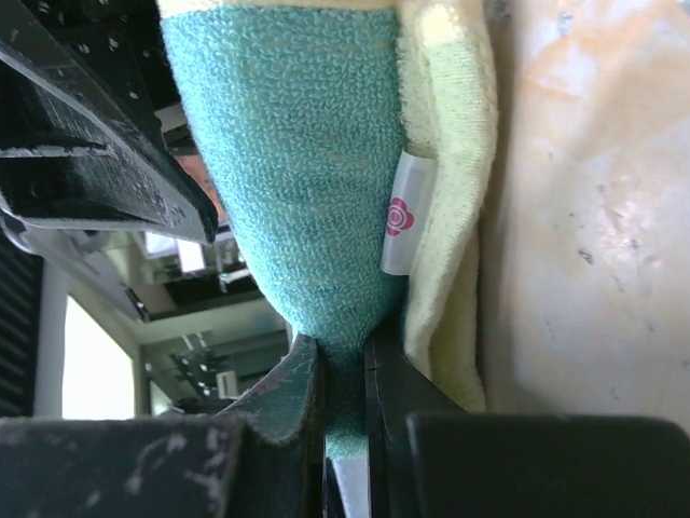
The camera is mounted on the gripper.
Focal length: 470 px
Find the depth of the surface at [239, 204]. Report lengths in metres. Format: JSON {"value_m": 0.105}
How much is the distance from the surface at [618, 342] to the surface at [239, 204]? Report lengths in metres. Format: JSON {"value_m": 0.079}
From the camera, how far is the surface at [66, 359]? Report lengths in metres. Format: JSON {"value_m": 3.653}
